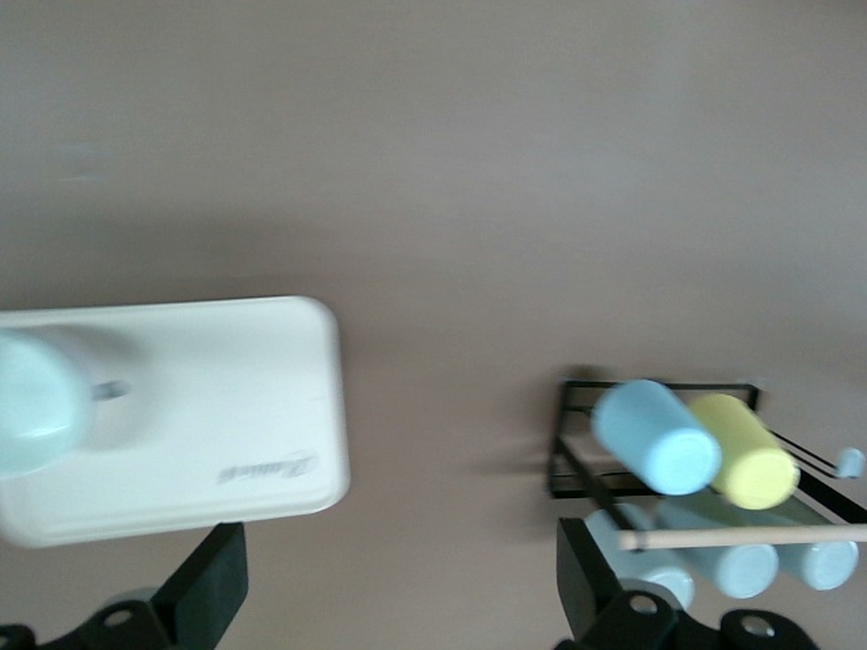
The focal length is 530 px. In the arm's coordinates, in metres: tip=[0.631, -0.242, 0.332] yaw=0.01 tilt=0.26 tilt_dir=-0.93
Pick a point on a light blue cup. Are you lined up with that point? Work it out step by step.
Light blue cup: pixel (640, 420)
Where the gripper would land: (370, 294)
Gap right in the image ≈ 0.211 m
Gap up in the image ≈ -0.092 m
Image right, in the arm's axes = (cos(yaw), sin(yaw)) = (cos(0.01), sin(0.01)) = (1.000, 0.010)
Image up, in the arm's axes = (-sin(yaw), cos(yaw)) = (-0.010, 1.000)
Move = gap right × image right + gap up × image up = 0.211 × (1.000, 0.010) + (-0.092) × (-0.010, 1.000) = (0.212, -0.090) m
Goal = tip + move = (0.631, -0.242) + (0.212, -0.090) = (0.843, -0.332) m
Distance to move = √(0.212² + (-0.090)²) = 0.230 m
Lined up (within 0.02 m)? 0.230 ≥ 0.02, so no
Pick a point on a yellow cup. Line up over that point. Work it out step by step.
Yellow cup: pixel (756, 477)
Where the gripper would land: (370, 294)
Gap right in the image ≈ 0.293 m
Gap up in the image ≈ -0.130 m
Image right, in the arm's axes = (cos(yaw), sin(yaw)) = (cos(0.01), sin(0.01)) = (1.000, 0.010)
Image up, in the arm's axes = (-sin(yaw), cos(yaw)) = (-0.010, 1.000)
Move = gap right × image right + gap up × image up = 0.293 × (1.000, 0.010) + (-0.130) × (-0.010, 1.000) = (0.294, -0.127) m
Goal = tip + move = (0.631, -0.242) + (0.294, -0.127) = (0.925, -0.369) m
Distance to move = √(0.294² + (-0.127)²) = 0.320 m
Lined up already (within 0.02 m)? 0.320 ≥ 0.02, so no
